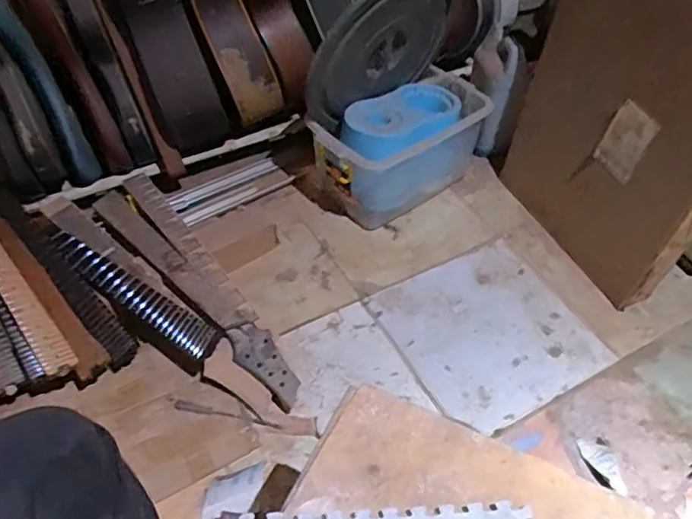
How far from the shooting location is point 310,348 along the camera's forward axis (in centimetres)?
118.5

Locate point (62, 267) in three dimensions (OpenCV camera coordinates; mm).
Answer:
(-587, 17, 1182)

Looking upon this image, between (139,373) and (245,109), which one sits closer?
(139,373)

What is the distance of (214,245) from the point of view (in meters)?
1.29

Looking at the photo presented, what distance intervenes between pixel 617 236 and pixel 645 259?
90mm

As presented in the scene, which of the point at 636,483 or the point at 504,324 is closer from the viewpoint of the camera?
the point at 636,483

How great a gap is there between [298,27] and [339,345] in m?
0.80

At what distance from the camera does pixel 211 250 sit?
1.28 metres

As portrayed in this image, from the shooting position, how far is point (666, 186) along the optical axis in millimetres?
1072

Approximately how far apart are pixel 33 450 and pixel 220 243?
0.88m

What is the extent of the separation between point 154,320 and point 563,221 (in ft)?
3.10

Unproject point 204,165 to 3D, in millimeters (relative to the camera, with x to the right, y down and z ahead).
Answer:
(-363, -241, 1463)

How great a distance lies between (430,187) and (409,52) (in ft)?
1.07

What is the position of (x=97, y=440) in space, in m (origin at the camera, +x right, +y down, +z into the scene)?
(-0.210, 0.153, 0.483)

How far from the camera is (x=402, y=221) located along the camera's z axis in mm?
1419

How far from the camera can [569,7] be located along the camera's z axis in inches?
45.50

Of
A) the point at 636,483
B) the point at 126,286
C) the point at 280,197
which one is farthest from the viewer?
the point at 280,197

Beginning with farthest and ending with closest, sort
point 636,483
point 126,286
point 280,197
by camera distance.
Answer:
point 280,197
point 126,286
point 636,483

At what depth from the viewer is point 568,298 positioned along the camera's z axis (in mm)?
1272

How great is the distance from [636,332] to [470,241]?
410 mm

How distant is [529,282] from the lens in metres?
1.30

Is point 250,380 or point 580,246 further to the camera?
point 580,246

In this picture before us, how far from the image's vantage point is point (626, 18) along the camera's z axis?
105.4cm
